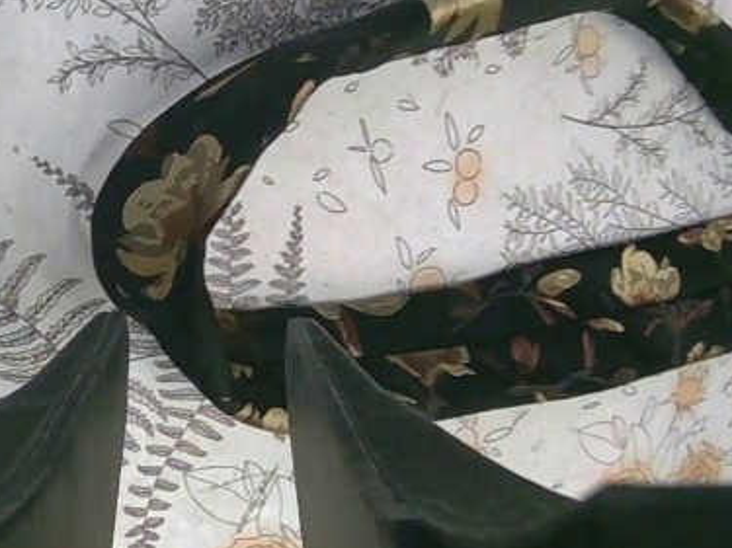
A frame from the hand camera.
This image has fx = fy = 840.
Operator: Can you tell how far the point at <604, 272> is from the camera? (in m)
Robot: Roughly 0.282 m from the viewpoint.
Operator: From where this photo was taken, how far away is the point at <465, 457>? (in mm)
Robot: 91 mm or so.
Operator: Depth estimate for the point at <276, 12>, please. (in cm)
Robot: It's about 20.2 cm away.
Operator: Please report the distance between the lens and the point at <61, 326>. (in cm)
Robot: 18.0 cm from the camera.
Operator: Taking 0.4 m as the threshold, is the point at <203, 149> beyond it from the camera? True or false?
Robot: False.
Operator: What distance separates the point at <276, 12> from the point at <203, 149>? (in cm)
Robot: roughly 5.0 cm
